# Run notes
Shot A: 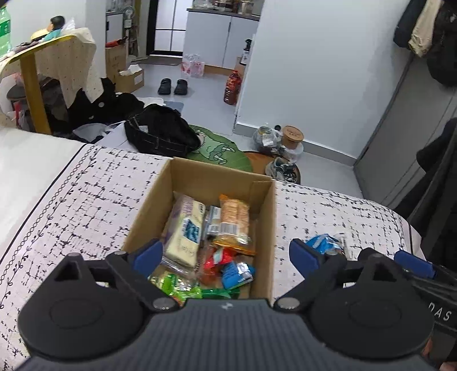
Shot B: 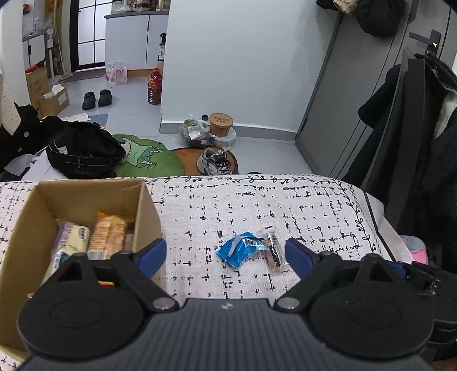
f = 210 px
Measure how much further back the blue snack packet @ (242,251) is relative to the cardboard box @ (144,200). Roughly 4.9 centimetres.
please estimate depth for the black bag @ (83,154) Roughly 77.2 centimetres.
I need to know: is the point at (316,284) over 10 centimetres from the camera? No.
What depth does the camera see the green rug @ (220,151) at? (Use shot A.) Roughly 121.0 centimetres.
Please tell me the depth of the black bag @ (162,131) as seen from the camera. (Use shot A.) Roughly 96.6 centimetres.
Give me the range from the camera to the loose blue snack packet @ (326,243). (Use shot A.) Roughly 30.6 centimetres.
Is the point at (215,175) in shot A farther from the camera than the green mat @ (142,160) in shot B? No.
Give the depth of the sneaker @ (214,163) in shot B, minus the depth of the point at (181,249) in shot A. 69.6 centimetres.
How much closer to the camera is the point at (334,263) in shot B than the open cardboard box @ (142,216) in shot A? 14.6 centimetres.
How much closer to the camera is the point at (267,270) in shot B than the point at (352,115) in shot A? 87.6 centimetres.
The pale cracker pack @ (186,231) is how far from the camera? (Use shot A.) Roughly 26.9 centimetres.
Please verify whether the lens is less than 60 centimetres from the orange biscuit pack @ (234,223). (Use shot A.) Yes.
